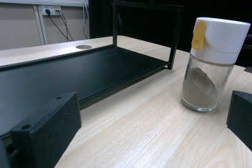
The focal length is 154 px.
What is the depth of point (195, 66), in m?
0.181
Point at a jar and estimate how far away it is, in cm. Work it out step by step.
Location: (210, 66)
Opposite edges: (188, 58), (231, 69)
Apparent size = sqrt((231 - 188)^2 + (69 - 58)^2) = 44 px
True size: about 4.9 cm
Depth = focal length * true size / apparent size = 154 * 4.9 / 44 = 17.2 cm
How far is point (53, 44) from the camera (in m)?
0.445
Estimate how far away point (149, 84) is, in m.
0.264
